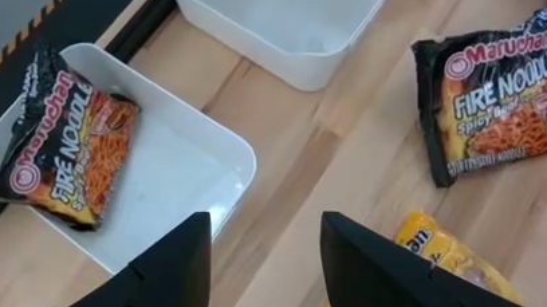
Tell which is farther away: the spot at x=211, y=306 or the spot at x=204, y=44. spot at x=204, y=44
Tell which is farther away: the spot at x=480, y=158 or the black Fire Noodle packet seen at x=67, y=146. spot at x=480, y=158
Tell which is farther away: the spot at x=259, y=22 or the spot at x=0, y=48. spot at x=0, y=48
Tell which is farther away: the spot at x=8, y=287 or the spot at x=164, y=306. spot at x=8, y=287
